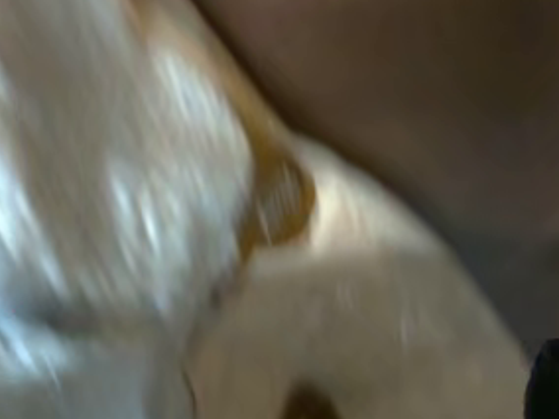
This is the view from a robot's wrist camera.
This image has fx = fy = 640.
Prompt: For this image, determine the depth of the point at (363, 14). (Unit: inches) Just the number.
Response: 5.1

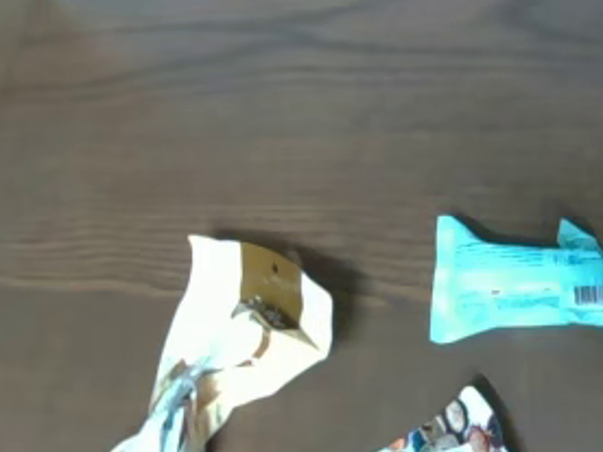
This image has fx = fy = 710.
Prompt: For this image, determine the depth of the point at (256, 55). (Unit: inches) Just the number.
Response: 25.8

